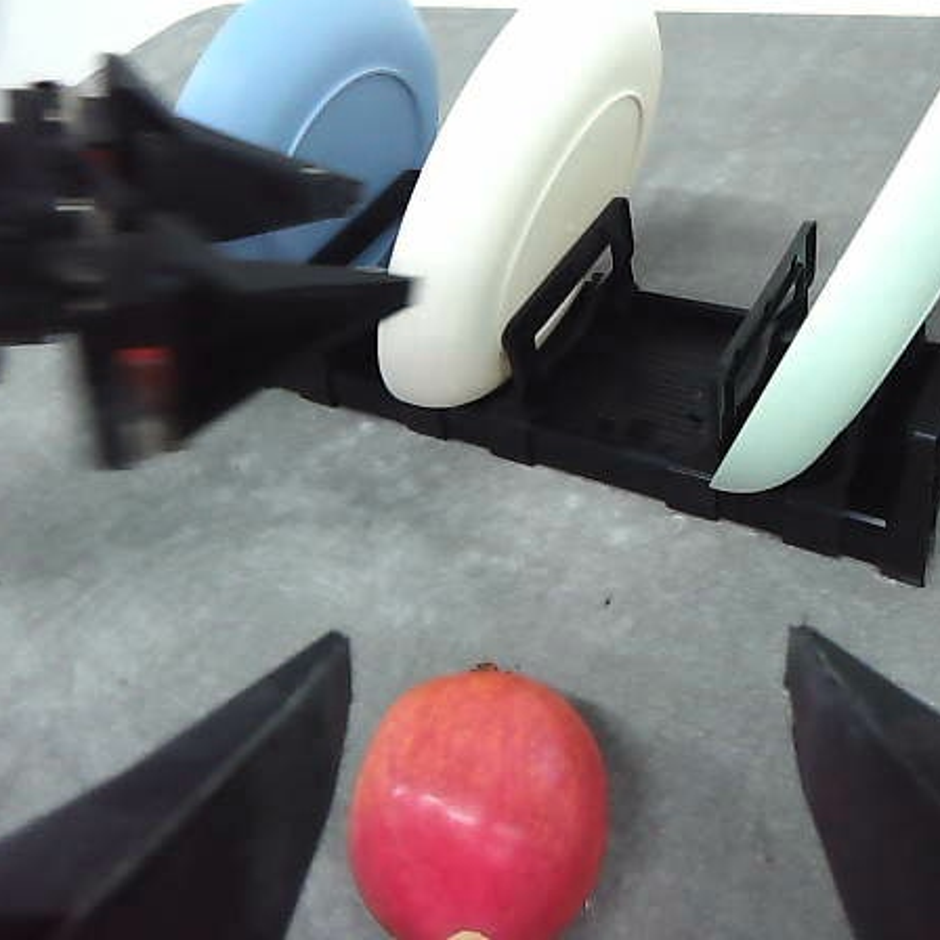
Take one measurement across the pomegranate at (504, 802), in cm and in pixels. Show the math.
Physical span ~ 7.4 cm
Edges: (353, 802), (609, 802)
Span in the image = 609 - 353 = 256 px
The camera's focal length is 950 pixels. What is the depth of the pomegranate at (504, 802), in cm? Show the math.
Distance from the camera = focal length * physical span / span in the image = 950 * 7.4 / 256 = 27.5 cm
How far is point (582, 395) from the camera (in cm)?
45.3
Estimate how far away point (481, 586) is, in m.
0.394
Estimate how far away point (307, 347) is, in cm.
29.7
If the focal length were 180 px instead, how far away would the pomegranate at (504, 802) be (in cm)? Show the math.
Distance from the camera = focal length * physical span / span in the image = 180 * 7.4 / 256 = 5.2 cm
